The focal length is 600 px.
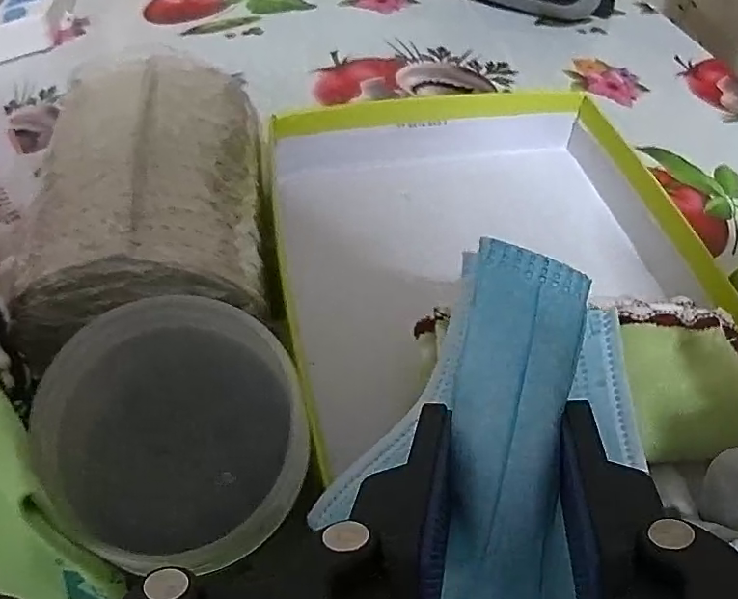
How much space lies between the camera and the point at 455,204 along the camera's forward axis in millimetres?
253

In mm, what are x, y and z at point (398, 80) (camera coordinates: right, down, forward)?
(14, -123, 320)

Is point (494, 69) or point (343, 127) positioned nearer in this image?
point (343, 127)

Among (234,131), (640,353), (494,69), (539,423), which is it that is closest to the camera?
(539,423)

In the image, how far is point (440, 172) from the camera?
0.266m

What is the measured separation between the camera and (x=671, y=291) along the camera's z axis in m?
0.221

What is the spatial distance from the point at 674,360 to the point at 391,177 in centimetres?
14.8

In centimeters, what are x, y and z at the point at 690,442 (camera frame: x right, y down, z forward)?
(9.5, 4.5, 15.8)

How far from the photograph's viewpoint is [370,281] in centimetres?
22.7

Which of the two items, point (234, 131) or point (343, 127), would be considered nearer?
point (234, 131)

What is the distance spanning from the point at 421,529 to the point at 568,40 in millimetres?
380

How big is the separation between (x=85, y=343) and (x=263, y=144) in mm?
121

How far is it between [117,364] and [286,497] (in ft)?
0.176

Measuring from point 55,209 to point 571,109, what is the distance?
0.229 m

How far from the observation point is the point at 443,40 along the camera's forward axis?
13.90 inches

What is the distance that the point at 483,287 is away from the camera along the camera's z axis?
0.407 ft

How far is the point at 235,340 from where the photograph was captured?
0.145 m

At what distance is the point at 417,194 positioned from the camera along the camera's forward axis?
0.843 feet

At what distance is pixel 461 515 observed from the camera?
10.8 cm

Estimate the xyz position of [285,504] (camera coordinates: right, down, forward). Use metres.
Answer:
(-0.020, 0.045, 0.126)

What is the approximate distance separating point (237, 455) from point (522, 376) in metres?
0.066

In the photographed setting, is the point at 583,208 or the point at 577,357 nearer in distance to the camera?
the point at 577,357

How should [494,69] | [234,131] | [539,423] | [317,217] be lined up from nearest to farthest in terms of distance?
1. [539,423]
2. [234,131]
3. [317,217]
4. [494,69]
